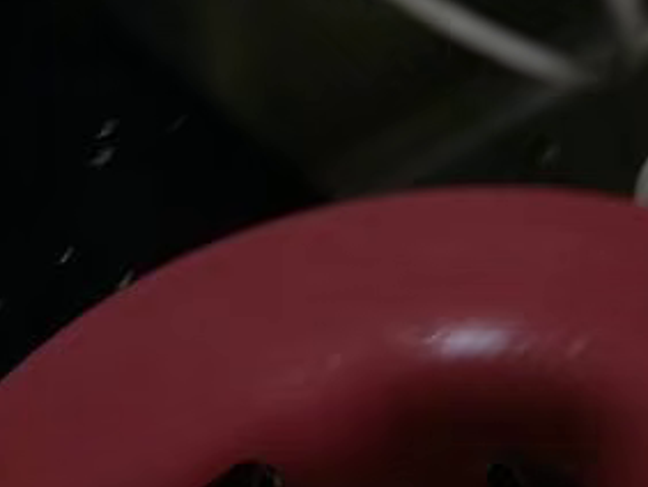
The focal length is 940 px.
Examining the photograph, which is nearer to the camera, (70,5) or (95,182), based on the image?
(95,182)

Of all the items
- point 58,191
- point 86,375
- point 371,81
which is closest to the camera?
point 86,375

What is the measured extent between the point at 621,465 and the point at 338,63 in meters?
0.329

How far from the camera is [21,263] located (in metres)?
0.233

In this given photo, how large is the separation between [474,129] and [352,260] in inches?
13.75

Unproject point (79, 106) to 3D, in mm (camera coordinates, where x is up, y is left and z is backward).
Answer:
(40, 72, -280)

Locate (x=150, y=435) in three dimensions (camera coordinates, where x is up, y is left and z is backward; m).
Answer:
(-0.035, 0.032, -0.168)

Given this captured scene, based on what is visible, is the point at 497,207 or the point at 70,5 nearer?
the point at 497,207

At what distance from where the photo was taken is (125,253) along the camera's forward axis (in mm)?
232

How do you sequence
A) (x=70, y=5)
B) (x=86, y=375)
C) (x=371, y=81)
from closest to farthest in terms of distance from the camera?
(x=86, y=375)
(x=70, y=5)
(x=371, y=81)

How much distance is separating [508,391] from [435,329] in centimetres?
1.8

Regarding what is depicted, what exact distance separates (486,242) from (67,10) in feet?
0.647

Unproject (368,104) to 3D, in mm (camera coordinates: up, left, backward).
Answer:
(70, -22, -487)

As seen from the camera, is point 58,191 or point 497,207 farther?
point 58,191

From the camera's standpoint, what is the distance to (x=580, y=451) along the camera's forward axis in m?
0.164

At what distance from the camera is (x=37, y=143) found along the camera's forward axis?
0.879 ft

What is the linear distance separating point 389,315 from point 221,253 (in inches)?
1.37

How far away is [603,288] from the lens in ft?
0.564

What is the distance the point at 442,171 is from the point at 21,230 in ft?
0.992

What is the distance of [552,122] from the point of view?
0.535m

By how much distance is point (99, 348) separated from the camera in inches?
6.76

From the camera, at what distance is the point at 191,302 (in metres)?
0.179

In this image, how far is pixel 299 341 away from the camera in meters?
0.181
